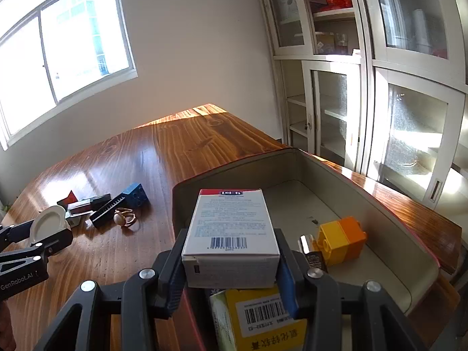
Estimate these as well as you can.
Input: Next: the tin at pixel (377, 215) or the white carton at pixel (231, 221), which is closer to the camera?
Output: The white carton.
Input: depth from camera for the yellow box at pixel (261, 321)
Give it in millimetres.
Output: 95 mm.
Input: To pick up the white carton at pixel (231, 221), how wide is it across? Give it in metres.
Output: 0.045 m.
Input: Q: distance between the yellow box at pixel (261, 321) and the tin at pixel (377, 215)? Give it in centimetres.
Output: 14.8 cm.
